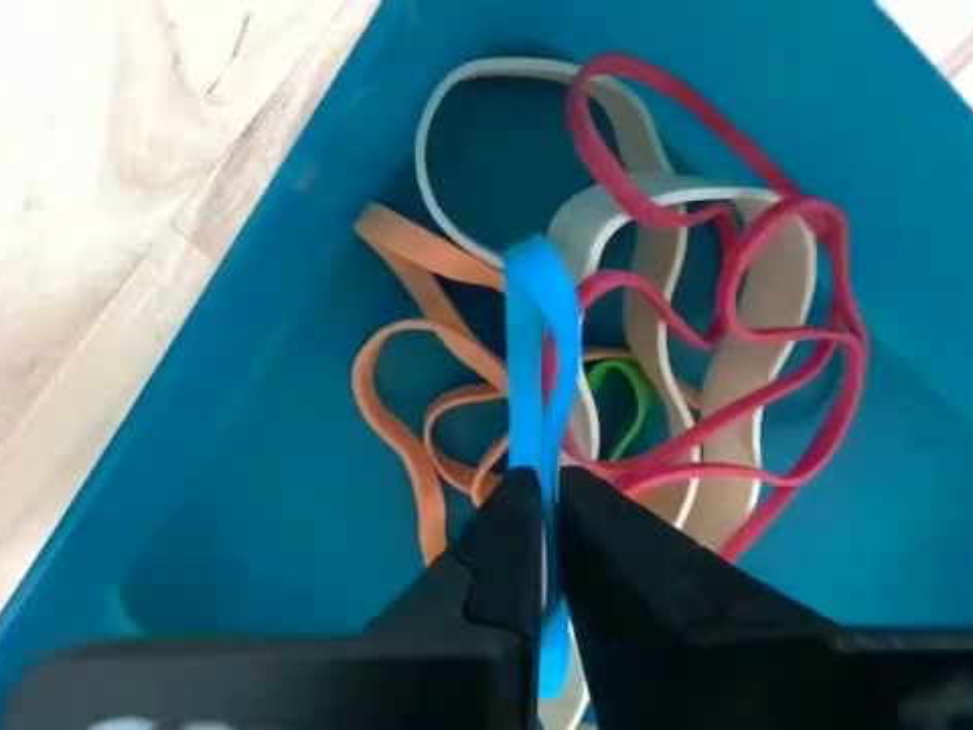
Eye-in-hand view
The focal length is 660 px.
### State the up/down offset of the teal bin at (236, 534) from the gripper's pointing line in the gripper's frame.
down 3.5 centimeters

### Determine the axial distance between the fingertips and the teal bin.
3.7 centimeters

### If you want to line up with the teal bin, is it a left or a right move?
left

